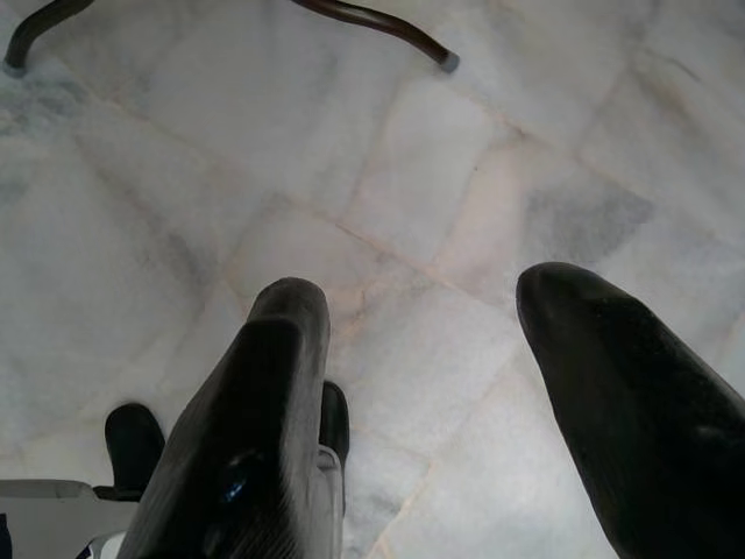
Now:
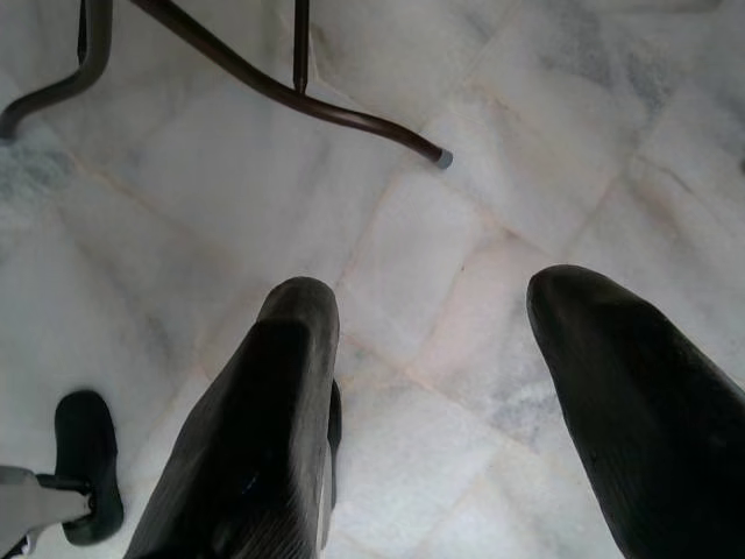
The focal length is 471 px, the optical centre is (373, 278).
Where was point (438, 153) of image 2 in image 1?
[444, 54]
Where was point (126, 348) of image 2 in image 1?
[151, 267]
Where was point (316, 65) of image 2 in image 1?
out of view
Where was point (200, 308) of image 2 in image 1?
[220, 223]
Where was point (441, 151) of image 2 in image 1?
[447, 53]
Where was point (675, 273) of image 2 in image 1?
[687, 161]
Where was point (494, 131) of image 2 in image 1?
[498, 32]
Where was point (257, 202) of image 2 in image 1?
[269, 116]
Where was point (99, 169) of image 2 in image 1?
[111, 95]
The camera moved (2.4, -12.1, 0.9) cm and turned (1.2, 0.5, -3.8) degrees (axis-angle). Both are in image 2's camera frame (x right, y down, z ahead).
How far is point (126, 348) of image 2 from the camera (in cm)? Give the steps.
In image 1: (151, 267)
Lens distortion: small
With the camera's turn undone = (151, 267) rotated by (-1.2, -0.5, 3.8) degrees = (147, 262)
Shift in y = 262 - 348 = -86 px
Pixels from centre = 262 - 278 = -16 px
Depth = (focal length * move down - pixels from centre * move ahead) / shift = (471 * (-12.1) - (-16) * 0.9) / (-86) = (-5699.1 - (-14.4)) / (-86) = -5684.7 / (-86) = 66.1 cm
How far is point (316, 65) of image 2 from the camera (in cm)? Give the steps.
In image 1: out of view, so can't triangulate
Depth by eye ≈ 69.2 cm
